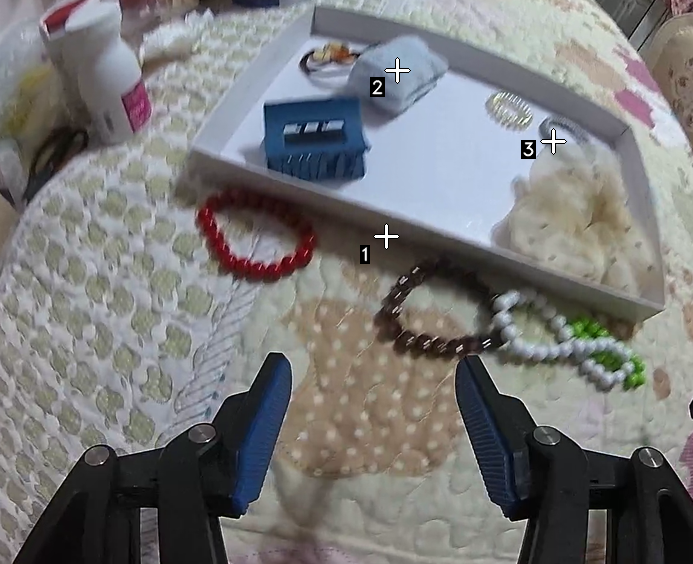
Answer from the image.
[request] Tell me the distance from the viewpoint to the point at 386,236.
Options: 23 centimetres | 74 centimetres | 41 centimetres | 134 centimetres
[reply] 23 centimetres
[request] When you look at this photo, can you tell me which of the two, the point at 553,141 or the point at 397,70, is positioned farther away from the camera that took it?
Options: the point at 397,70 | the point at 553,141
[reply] the point at 553,141
